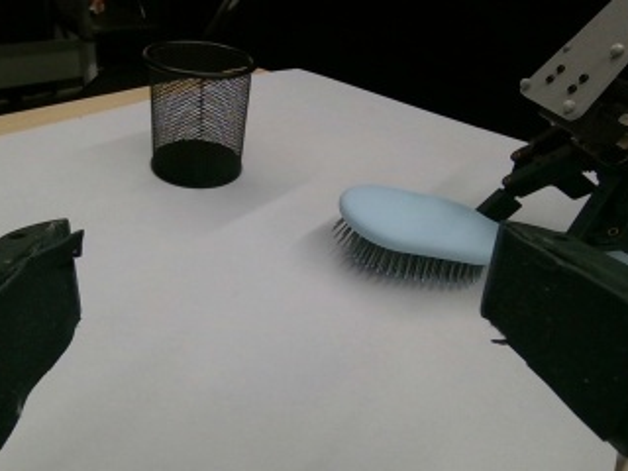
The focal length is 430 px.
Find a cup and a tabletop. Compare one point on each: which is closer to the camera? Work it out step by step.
Cup: pixel (199, 110), depth ≈ 32.2 cm
Tabletop: pixel (250, 324), depth ≈ 24.9 cm
Depths: 24.9 < 32.2
Closer: tabletop
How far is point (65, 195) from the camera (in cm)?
33.7
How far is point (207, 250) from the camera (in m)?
0.300
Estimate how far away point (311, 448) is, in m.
0.193
